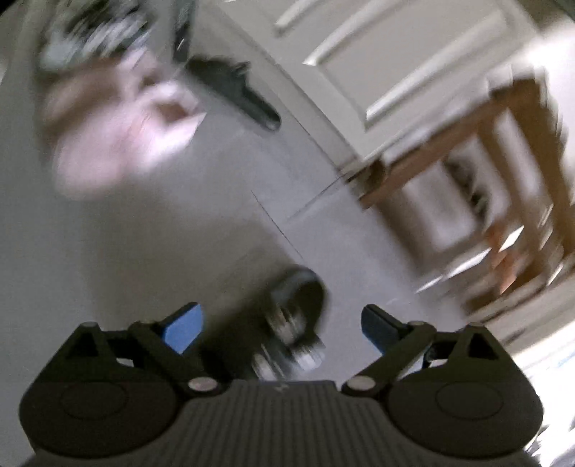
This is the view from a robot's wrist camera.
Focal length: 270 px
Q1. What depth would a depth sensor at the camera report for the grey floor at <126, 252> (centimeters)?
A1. Looks like 25.2 cm.

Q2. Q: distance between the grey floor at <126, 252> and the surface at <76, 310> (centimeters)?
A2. 8.6 cm or so.

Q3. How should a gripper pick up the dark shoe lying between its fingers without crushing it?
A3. Close gently on its sides and lift it slowly.

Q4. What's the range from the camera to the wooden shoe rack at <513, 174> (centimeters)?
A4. 55.4 cm.

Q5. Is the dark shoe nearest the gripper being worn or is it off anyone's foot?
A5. It is off anyone's foot, lying on the floor.

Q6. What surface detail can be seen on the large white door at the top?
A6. Panels with moulded edges

